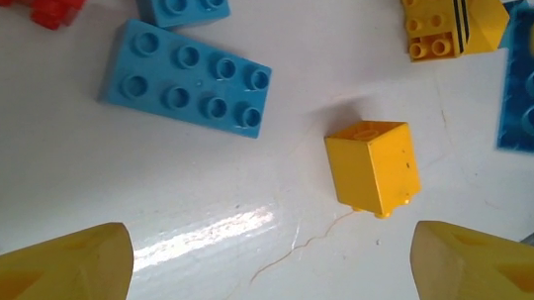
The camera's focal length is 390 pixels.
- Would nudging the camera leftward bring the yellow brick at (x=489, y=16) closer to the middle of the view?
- no
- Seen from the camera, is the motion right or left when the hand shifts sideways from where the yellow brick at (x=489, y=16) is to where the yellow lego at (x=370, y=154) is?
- left
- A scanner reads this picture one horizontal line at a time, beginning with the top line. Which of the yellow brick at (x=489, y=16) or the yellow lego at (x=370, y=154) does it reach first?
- the yellow brick
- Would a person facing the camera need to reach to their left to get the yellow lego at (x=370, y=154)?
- yes
